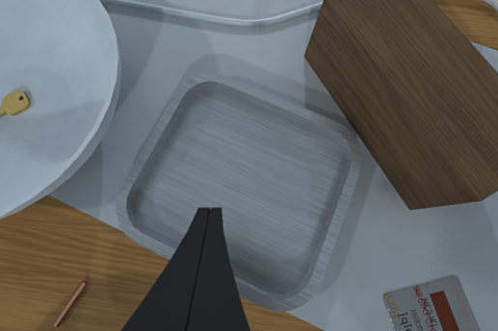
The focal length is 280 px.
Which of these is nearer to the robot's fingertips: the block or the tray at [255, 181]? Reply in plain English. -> Comparing the block with the tray, the fingertips are nearer to the tray.
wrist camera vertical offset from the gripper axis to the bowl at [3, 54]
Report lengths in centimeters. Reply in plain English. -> Measured in the wrist cam image, the bowl at [3, 54]'s vertical distance from the end effector's aim line is 6.2 cm up.
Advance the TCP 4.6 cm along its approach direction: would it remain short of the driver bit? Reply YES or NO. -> YES
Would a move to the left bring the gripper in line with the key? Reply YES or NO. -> YES
